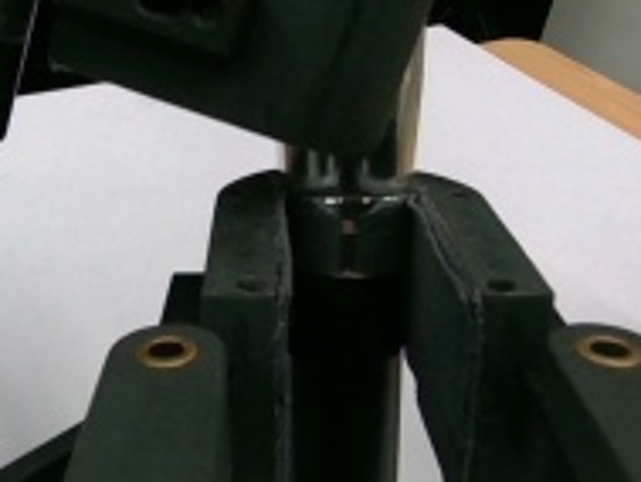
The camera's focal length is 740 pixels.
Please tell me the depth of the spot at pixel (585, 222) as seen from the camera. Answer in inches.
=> 14.9 inches
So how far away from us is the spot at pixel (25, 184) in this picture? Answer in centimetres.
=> 35.2 centimetres
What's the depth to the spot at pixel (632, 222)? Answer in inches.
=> 15.0 inches
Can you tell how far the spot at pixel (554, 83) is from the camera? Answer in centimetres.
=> 54.8 centimetres
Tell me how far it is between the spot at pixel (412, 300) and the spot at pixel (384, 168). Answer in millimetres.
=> 16 millimetres
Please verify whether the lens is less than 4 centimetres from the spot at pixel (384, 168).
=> no
